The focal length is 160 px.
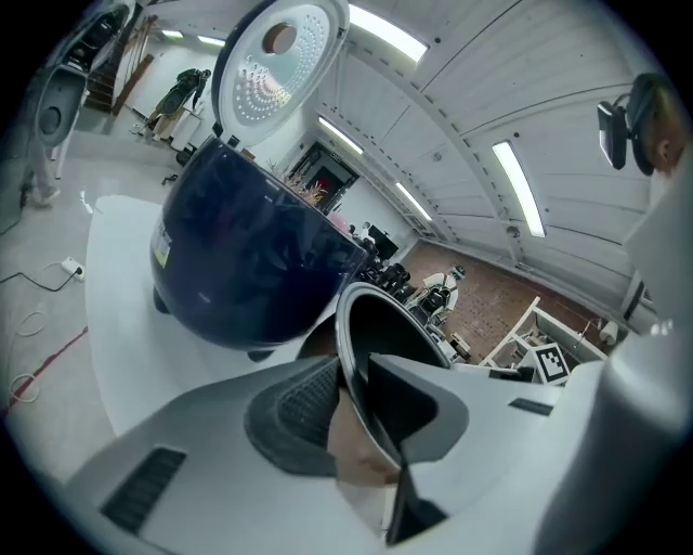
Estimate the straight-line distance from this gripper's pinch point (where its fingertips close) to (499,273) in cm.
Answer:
380.4

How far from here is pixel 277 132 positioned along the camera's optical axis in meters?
2.500

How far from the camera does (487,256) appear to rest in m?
2.909

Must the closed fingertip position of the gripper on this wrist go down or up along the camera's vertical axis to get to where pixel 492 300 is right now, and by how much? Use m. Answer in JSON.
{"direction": "down", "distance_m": 0.403}

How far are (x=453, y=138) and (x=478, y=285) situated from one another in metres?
2.698

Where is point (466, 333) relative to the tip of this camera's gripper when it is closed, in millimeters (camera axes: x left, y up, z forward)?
(-2072, -986, 2401)

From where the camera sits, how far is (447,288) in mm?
1827

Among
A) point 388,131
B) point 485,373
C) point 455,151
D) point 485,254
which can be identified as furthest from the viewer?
point 485,254

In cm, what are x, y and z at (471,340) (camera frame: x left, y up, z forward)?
(-209.1, -113.0, 235.1)

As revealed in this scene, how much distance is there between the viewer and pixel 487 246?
3023 millimetres

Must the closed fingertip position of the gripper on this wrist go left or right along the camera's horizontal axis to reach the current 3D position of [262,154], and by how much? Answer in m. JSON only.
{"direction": "left", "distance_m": 1.832}

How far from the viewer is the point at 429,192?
328.6cm

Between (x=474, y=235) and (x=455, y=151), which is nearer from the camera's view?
(x=455, y=151)

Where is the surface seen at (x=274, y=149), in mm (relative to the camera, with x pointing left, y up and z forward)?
(1675, 2782, 2852)

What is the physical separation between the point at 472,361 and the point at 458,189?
9.765 feet

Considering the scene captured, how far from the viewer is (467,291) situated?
9.817 ft

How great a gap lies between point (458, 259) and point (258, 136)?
5.061 meters

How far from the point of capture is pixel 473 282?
2.965 m

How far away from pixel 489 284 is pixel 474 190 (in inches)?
70.59

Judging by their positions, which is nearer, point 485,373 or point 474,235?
point 485,373

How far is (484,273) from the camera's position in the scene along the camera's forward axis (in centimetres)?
284.4

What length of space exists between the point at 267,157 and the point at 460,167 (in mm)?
3772

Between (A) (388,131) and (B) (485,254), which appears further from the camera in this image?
(B) (485,254)

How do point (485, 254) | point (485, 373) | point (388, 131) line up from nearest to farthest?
point (485, 373) → point (388, 131) → point (485, 254)

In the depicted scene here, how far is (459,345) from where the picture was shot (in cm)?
215.7

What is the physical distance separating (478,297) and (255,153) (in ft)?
16.932

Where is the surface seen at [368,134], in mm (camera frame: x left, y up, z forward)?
(-376, 3017, 2842)
